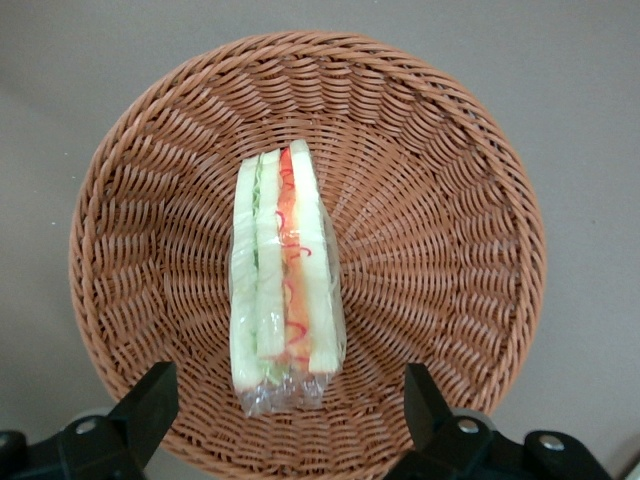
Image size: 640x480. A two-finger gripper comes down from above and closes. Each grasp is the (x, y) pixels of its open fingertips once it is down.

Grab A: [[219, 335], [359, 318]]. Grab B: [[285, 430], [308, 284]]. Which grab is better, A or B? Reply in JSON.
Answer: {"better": "A", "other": "slips"}

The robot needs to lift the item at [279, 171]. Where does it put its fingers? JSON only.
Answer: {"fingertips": [[202, 310], [364, 274]]}

